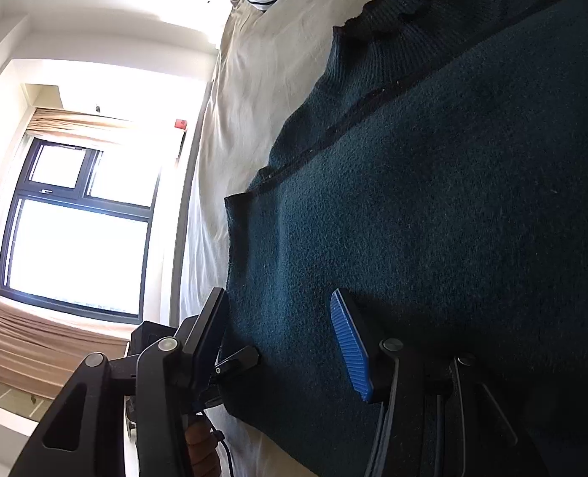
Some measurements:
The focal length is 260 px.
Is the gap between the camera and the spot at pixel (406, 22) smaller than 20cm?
Yes.

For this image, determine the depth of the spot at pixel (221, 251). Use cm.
35.2cm.

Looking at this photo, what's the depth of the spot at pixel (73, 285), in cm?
188.5cm.

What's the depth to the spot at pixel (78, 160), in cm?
205.2cm.

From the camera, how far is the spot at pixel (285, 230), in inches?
7.7in.

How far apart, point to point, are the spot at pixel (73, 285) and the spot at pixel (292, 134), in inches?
110.1in.

